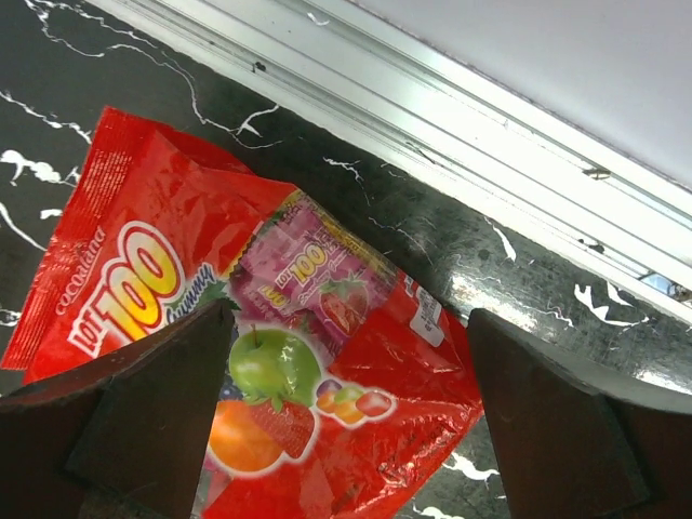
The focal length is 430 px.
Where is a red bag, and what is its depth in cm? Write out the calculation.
Pixel: (349, 397)
Edge pixels: (64, 213), (423, 481)
Size in the image = √((423 − 64)² + (481 − 213)²) = 448 px
Physical size ≈ 17.1 cm
Distance from the camera = focal length × physical size ÷ size in the image = 430 × 17.1 ÷ 448 = 16.4 cm
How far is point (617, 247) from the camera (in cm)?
19.4
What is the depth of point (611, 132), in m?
0.17
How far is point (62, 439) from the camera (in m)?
0.06
